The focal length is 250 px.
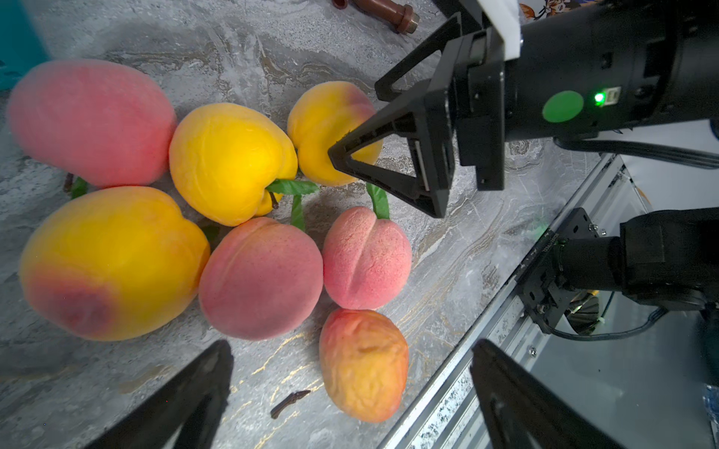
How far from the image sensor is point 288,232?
16.7 cm

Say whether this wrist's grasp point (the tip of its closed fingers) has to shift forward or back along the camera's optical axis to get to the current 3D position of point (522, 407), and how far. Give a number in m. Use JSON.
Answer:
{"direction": "back", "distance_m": 0.027}

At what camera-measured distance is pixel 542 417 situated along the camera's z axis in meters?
0.06

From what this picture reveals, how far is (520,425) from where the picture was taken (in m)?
0.07

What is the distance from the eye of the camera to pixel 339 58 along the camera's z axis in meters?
0.28

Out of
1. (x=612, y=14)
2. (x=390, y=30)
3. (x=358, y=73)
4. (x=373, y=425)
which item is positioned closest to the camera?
(x=612, y=14)

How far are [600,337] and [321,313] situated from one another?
1.149 ft

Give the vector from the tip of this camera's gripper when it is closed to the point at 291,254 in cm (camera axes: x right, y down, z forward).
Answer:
(-3.9, -2.6, 6.1)

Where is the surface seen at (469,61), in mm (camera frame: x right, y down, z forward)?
(54, -66, 118)

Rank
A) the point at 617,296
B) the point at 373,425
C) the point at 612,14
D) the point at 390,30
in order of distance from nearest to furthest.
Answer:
the point at 612,14
the point at 373,425
the point at 390,30
the point at 617,296

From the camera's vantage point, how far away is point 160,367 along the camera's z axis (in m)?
0.18

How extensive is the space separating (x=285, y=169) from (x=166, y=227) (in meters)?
0.08

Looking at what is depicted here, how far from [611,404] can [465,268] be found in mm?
296

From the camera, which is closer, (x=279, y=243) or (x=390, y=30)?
(x=279, y=243)

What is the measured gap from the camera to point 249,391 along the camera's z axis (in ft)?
0.64

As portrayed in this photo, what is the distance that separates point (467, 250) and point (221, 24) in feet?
1.10

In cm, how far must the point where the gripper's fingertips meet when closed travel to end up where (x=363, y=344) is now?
9.1

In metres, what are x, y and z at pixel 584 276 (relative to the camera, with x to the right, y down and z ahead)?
(0.287, 0.074, 0.311)

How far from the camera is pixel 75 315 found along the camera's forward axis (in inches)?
4.76

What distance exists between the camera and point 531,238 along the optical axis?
34.5 cm

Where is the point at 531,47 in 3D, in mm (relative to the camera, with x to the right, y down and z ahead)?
(86, -74, 120)

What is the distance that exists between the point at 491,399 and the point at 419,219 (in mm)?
205

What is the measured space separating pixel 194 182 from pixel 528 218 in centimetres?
39.4

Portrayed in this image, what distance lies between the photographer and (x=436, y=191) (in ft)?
0.48

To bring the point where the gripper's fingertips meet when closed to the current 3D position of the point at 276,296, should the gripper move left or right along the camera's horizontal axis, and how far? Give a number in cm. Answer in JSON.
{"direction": "left", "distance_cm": 4.6}

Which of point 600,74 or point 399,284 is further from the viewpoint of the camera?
point 399,284

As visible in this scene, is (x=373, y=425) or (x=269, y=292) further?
(x=373, y=425)
